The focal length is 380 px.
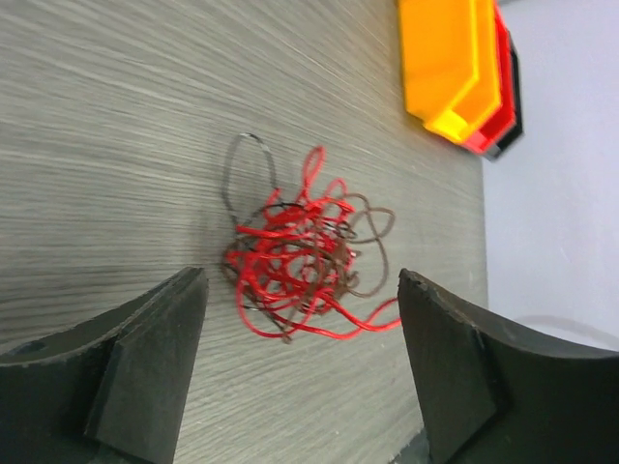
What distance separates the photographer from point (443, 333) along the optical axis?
0.101 metres

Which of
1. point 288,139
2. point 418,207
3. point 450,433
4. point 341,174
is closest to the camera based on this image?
point 450,433

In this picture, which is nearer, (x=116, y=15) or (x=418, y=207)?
(x=116, y=15)

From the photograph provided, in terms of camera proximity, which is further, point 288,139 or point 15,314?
point 288,139

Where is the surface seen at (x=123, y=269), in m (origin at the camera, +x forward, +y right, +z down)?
(0.155, -0.077, 0.014)

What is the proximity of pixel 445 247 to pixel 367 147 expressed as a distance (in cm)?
23.8

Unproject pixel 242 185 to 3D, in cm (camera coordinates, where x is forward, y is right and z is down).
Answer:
(21.2, -3.8, -2.7)

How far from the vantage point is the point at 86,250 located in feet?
0.471

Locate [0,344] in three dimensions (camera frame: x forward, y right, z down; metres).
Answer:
(0.121, -0.100, 0.036)

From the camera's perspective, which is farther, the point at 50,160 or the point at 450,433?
the point at 50,160

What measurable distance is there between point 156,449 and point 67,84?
131 mm

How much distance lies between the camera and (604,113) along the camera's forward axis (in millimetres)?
665

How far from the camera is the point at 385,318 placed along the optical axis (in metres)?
0.350

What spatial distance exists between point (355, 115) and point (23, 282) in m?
0.268

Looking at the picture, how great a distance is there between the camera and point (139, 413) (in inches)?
3.54

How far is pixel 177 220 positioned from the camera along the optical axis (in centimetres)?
17.7

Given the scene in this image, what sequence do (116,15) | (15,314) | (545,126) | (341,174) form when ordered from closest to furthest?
1. (15,314)
2. (116,15)
3. (341,174)
4. (545,126)

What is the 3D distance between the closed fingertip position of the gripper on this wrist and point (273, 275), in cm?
4.8

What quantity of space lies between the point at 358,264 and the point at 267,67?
16.5 cm

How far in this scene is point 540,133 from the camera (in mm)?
721

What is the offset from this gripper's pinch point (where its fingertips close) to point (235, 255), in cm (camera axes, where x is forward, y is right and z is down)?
(4.9, -3.6, -0.7)

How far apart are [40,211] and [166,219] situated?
0.165 feet

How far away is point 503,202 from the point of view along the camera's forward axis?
0.751m

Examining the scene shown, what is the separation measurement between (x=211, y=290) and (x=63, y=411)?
12.9 cm

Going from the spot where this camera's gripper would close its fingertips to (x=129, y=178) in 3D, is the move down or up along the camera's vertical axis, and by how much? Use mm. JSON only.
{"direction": "up", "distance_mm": 42}

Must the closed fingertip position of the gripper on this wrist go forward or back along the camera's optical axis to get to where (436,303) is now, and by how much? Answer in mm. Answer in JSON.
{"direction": "back", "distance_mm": 42}

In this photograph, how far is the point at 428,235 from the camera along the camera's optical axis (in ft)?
1.509
